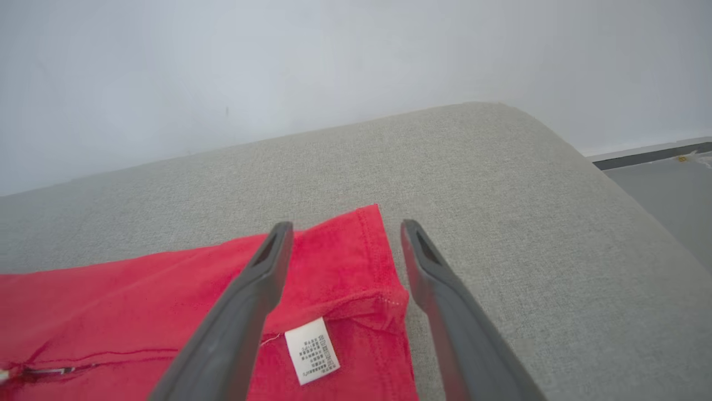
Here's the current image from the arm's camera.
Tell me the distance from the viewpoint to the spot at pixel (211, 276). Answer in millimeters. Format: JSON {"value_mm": 219}
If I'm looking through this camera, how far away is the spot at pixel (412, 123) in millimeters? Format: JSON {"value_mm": 385}
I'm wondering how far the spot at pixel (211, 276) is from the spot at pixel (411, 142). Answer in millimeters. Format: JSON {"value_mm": 265}
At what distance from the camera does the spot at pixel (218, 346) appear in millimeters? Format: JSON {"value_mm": 61}
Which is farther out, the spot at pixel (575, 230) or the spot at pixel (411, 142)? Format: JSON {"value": "spot at pixel (411, 142)"}
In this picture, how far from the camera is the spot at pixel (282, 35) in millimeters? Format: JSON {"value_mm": 429}
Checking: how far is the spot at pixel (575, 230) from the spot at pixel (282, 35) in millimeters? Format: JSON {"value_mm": 478}
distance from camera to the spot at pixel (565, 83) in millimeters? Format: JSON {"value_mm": 521}
